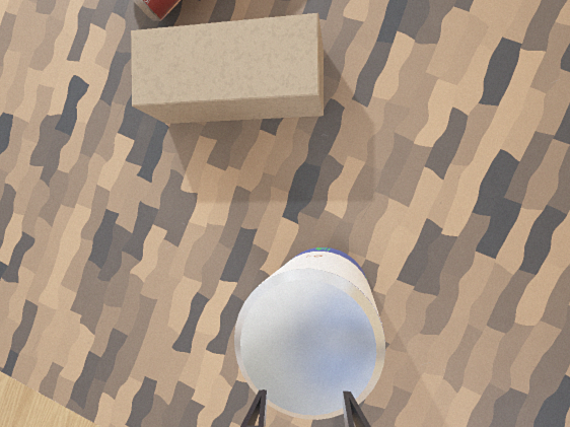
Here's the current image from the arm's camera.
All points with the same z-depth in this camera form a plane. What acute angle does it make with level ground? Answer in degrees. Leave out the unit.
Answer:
9
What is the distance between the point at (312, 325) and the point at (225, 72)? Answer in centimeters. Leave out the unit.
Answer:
17
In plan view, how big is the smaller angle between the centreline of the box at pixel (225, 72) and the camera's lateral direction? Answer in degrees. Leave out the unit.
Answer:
0
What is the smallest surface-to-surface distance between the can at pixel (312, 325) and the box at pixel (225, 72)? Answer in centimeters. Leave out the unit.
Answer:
10
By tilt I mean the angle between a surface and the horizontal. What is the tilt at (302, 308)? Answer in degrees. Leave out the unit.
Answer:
0
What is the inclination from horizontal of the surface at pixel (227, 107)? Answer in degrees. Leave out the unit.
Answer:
90
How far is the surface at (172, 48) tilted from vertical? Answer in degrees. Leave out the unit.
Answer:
90
